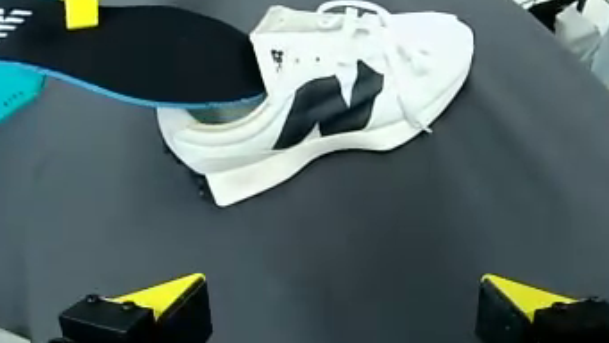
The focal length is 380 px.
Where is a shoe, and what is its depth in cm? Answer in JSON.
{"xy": [358, 75], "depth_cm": 28.8}
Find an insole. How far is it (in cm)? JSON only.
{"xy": [147, 54], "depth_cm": 20.9}
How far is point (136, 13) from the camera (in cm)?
22.5
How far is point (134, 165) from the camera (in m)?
0.355
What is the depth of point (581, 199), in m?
0.278
